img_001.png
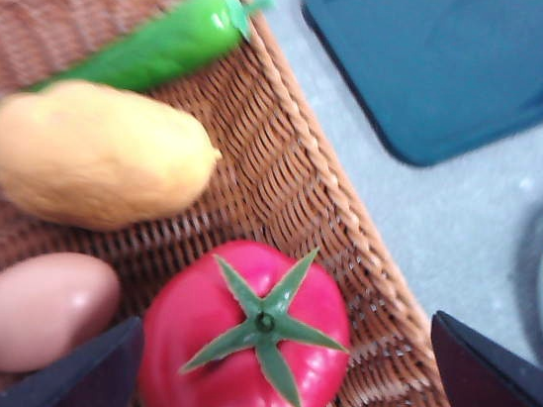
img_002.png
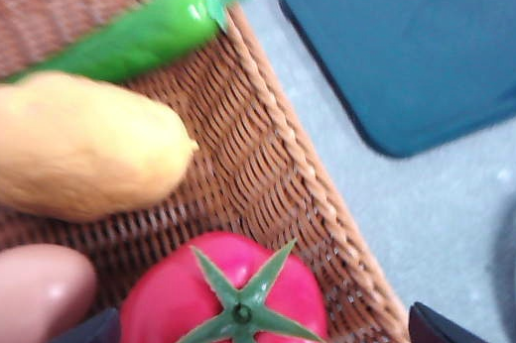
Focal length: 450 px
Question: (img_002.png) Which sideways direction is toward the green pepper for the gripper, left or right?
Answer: left

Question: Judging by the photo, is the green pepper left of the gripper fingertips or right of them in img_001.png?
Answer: left

